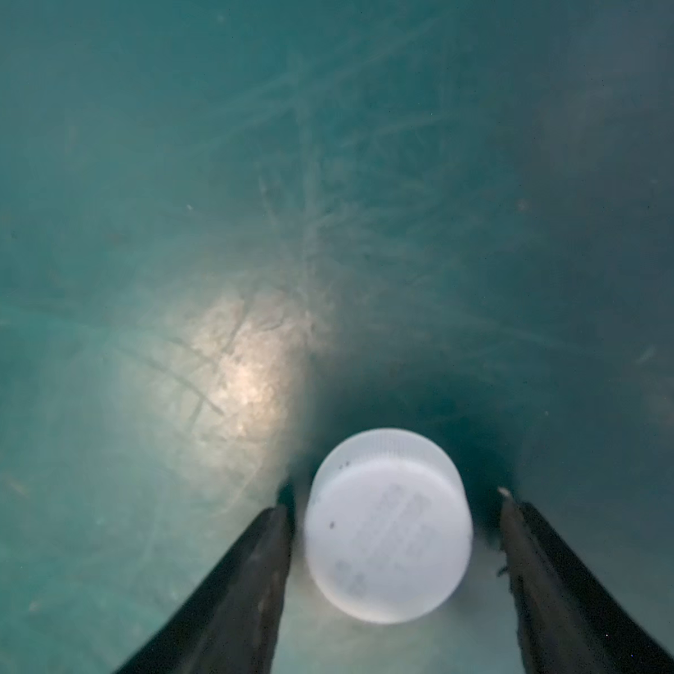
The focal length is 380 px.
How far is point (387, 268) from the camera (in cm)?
8.7
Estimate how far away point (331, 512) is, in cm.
7.8
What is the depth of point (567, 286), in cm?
8.9
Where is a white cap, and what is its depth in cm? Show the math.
Pixel: (390, 529)
Edges: (304, 526), (472, 526)
Apparent span = 472 - 304 = 168 px
True span ≈ 3.5 cm
Distance from the camera = focal length × true span / apparent span = 380 × 3.5 / 168 = 7.9 cm
